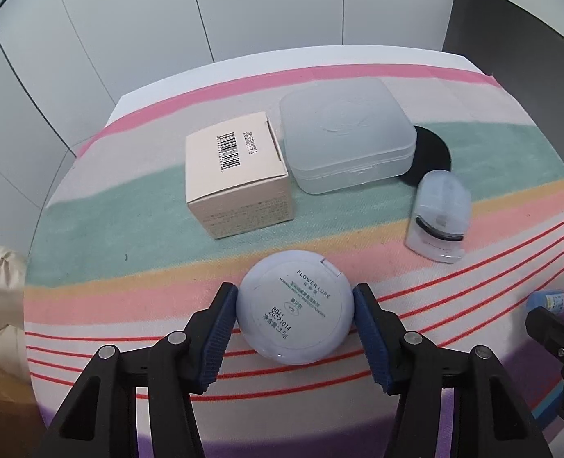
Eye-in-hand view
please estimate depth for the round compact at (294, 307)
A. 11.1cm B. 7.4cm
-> A
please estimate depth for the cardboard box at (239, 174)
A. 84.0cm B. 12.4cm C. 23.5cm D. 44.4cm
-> B
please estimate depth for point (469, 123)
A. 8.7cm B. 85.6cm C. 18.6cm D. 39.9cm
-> C
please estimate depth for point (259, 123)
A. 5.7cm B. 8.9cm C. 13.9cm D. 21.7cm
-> C
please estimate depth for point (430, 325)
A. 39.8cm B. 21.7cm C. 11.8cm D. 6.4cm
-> C
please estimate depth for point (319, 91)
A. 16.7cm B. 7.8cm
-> A
